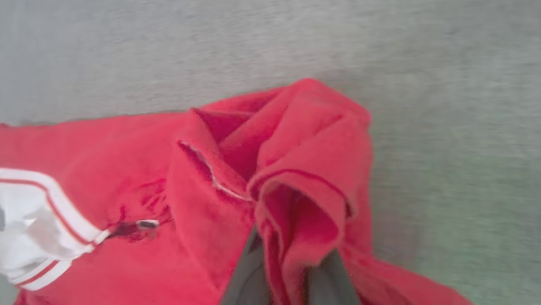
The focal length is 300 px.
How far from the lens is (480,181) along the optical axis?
5.35 inches

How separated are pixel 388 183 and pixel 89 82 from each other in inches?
10.59

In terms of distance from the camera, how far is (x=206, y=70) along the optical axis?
0.700 ft

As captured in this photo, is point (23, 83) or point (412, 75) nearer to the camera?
point (412, 75)

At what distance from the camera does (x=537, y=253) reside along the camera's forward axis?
0.125 m

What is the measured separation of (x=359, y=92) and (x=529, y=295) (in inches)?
4.85

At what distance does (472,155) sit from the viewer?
138mm

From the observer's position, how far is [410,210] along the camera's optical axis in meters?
0.148

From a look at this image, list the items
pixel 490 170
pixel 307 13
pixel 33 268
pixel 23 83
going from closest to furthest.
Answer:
pixel 490 170 < pixel 307 13 < pixel 33 268 < pixel 23 83

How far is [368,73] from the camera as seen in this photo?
162mm

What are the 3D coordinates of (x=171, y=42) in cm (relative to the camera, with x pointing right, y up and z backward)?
(-7.6, 8.5, -23.3)

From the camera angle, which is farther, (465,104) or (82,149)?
(82,149)

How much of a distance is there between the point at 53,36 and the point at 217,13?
0.223 m

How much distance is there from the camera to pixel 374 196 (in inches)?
6.12

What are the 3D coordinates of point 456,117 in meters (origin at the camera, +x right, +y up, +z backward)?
(0.091, 0.017, -0.142)

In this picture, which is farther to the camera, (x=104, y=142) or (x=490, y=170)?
(x=104, y=142)

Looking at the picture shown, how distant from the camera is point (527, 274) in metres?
0.126

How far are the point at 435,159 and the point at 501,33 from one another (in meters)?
0.068

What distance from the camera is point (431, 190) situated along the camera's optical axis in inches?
5.69

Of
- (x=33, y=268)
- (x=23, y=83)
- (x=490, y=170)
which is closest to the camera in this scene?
(x=490, y=170)

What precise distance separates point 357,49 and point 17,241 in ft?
1.008

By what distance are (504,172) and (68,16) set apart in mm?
394

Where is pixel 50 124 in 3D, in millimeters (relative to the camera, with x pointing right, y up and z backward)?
(-217, 28, -301)
